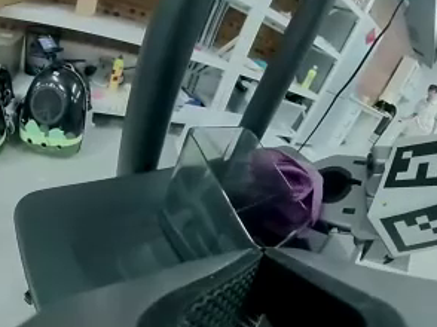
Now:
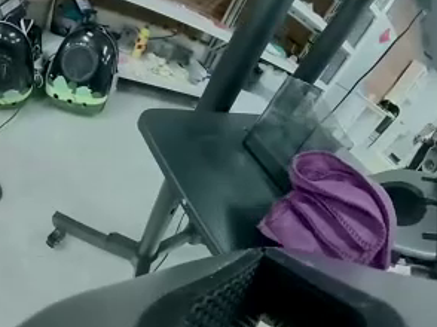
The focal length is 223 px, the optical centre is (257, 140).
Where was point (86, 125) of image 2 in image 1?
[64, 167]
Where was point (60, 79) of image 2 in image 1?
[31, 123]
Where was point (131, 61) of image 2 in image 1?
[108, 95]
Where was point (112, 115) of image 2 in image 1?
[90, 153]
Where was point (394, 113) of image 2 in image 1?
[391, 113]
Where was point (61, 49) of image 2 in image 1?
[30, 92]
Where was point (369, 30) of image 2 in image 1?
[353, 32]
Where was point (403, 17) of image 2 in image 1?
[386, 13]
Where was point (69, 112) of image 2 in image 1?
[45, 155]
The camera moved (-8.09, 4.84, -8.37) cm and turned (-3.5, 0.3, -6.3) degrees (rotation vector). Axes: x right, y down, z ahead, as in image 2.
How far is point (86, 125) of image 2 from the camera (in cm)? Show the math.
Match in image 1: (64, 167)
Lens distortion: too large to triangulate
Depth ≈ 92.2 cm
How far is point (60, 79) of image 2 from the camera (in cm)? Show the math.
Match in image 1: (31, 123)
Lens distortion: too large to triangulate
Depth ≈ 79.3 cm
